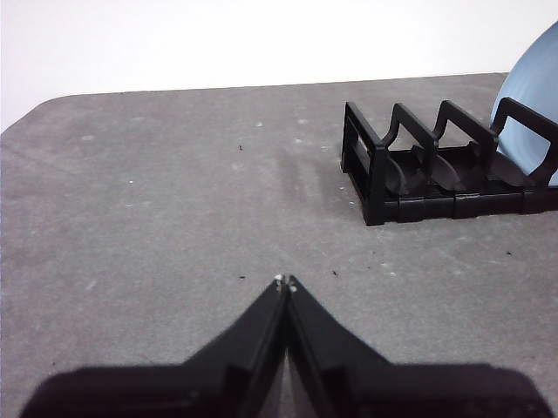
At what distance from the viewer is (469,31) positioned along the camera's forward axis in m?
0.753

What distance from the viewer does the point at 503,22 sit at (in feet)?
2.460

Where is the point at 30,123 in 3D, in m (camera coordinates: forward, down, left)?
(0.603, -0.131, 0.386)

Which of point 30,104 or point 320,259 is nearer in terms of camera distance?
point 320,259

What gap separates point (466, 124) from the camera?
38.1 centimetres

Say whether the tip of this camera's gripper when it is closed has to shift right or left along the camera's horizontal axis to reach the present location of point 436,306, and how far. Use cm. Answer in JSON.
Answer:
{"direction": "right", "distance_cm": 10.6}

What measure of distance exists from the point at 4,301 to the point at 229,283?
163 mm

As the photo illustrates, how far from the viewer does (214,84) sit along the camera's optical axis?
0.754 meters

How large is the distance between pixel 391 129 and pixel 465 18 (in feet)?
1.493

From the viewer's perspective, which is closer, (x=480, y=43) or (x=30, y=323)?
(x=30, y=323)

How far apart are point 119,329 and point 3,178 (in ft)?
0.997

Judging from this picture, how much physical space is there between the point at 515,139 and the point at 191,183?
0.359 meters

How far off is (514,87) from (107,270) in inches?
18.34

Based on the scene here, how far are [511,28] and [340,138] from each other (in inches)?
19.18

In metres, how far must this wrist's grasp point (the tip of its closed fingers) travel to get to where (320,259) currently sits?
0.194

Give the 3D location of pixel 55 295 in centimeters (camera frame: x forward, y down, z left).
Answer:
(29.3, 6.4, 17.0)

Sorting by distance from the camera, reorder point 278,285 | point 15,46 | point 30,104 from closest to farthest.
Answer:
point 278,285 < point 15,46 < point 30,104

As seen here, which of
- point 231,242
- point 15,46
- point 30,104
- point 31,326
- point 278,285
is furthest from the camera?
point 30,104

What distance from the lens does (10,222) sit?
37.6 centimetres

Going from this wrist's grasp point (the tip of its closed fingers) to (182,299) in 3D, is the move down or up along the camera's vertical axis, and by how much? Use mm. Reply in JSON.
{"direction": "down", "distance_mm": 38}

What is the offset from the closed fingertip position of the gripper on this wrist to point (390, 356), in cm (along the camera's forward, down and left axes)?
(11.3, 6.4, -6.4)

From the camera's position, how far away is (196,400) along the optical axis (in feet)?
0.170

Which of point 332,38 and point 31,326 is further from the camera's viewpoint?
point 332,38

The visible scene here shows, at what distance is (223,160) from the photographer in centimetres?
48.4

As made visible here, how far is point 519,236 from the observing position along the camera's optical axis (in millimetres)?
346

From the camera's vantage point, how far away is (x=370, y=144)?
1.122 ft

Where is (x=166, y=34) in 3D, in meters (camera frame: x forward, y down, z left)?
(0.698, -0.308, 0.210)
